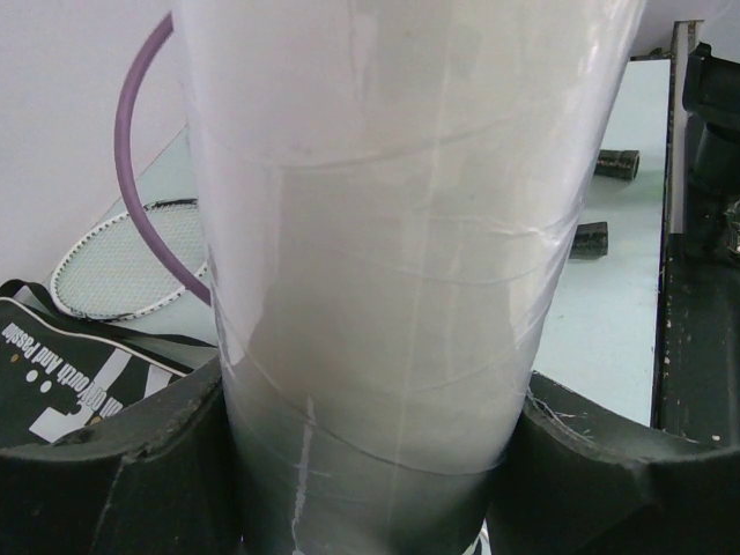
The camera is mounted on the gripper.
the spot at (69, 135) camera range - 0.691 m
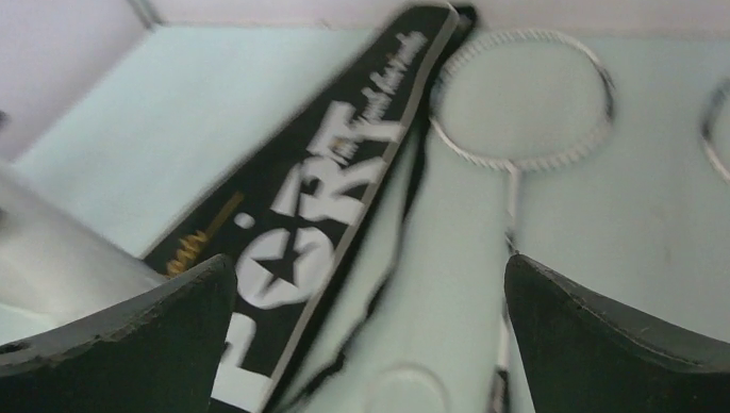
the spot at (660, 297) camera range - 0.354 m
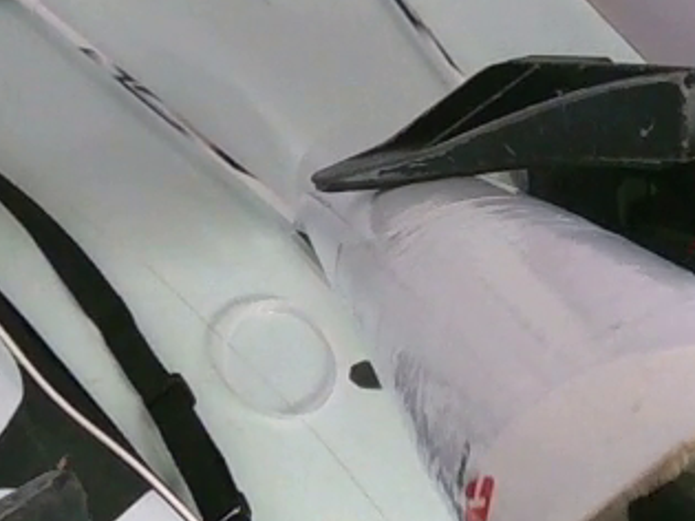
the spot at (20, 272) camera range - 0.459 m
